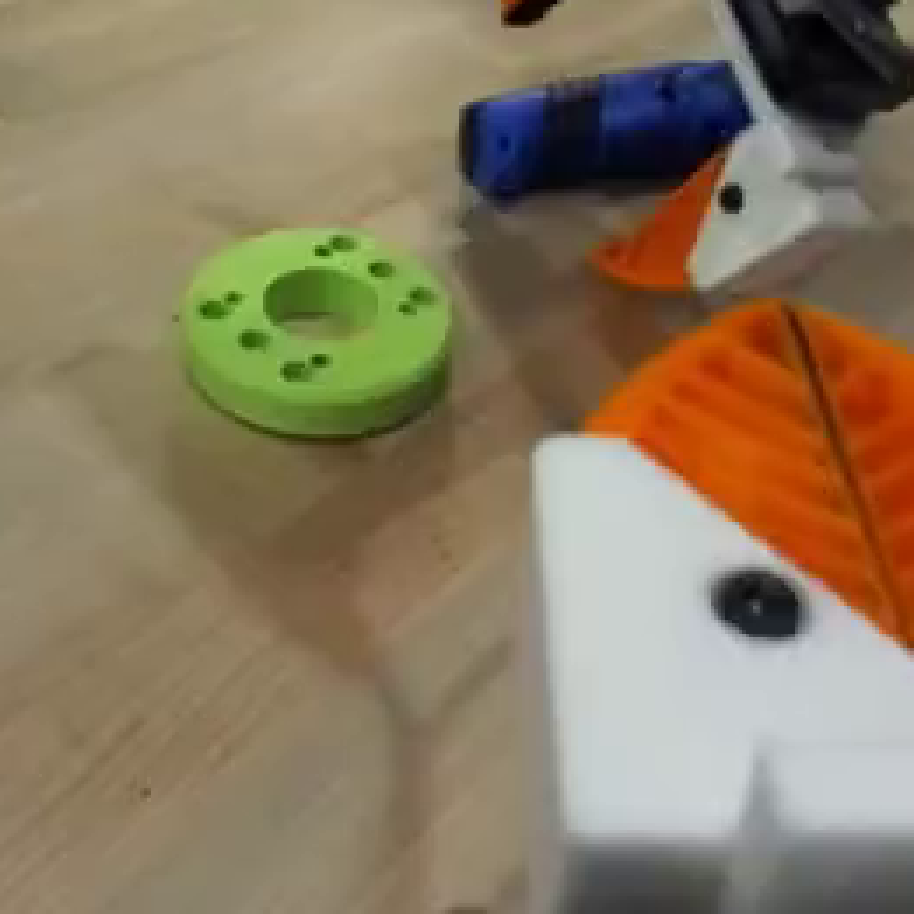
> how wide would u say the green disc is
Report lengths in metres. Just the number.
0.084
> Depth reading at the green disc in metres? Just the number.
0.434
